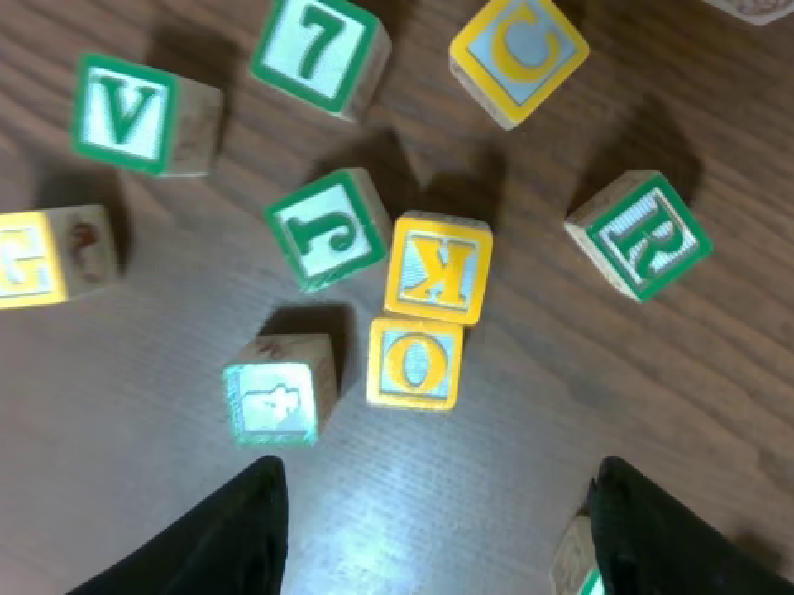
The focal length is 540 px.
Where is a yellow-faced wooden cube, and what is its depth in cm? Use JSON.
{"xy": [37, 255], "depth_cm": 17.1}
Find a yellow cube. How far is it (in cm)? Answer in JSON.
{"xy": [440, 247], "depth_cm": 16.5}
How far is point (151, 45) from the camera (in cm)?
18.3
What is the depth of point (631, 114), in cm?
18.2
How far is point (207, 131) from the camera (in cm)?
18.1
